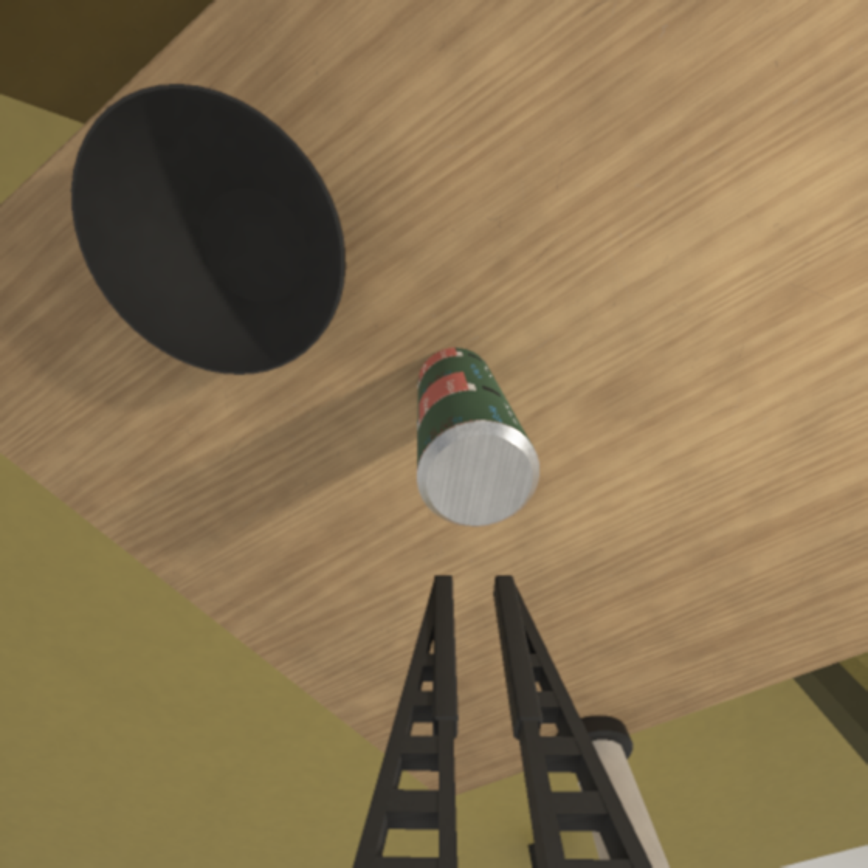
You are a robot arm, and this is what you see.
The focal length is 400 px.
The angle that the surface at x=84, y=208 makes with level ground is 86 degrees.
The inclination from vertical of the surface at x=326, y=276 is 38 degrees.
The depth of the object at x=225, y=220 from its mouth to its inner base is 0.055 metres.
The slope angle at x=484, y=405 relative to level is 90 degrees.
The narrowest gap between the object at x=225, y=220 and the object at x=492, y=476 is 0.063 metres.
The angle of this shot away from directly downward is 26 degrees.
